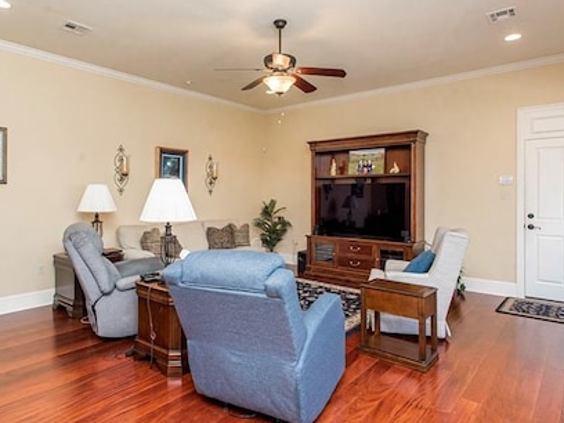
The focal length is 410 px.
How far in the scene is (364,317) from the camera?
3462mm

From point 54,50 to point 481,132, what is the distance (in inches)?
207

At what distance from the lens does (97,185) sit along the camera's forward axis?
4694mm

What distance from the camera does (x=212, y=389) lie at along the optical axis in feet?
8.24

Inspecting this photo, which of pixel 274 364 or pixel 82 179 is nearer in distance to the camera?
pixel 274 364

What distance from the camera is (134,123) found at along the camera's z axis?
550cm

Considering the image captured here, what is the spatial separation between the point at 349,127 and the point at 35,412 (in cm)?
546

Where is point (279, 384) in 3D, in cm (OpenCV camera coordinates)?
(-1, 93, 224)

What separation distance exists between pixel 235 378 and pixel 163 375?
2.89 feet

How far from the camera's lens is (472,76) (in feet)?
17.8

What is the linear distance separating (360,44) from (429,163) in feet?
7.24

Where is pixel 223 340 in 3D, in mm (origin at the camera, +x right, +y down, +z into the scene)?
(-336, 731, 2357)

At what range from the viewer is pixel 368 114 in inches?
250

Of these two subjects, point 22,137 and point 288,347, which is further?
point 22,137

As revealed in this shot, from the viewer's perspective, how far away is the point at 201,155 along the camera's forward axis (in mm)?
6436

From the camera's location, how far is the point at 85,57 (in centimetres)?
469

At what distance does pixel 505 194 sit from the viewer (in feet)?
17.2

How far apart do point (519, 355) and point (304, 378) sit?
7.05ft

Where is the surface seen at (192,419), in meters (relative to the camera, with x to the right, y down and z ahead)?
(-0.52, 1.21, 2.43)

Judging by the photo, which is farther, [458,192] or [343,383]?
[458,192]

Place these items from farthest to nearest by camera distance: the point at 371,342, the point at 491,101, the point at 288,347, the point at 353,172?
1. the point at 353,172
2. the point at 491,101
3. the point at 371,342
4. the point at 288,347

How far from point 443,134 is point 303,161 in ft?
7.71

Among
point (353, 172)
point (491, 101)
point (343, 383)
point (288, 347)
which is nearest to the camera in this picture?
point (288, 347)
